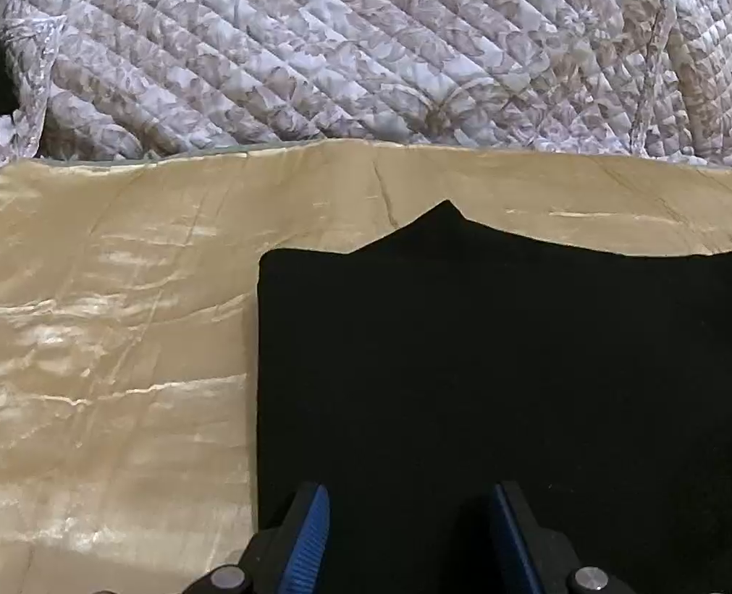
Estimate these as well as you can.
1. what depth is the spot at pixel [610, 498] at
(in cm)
~11.0 cm
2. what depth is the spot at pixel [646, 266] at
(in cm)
~21.2 cm
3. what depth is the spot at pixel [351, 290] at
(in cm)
~18.0 cm
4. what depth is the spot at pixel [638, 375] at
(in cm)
~14.7 cm
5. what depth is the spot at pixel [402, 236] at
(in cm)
~21.6 cm
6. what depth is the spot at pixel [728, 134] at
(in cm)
~49.9 cm
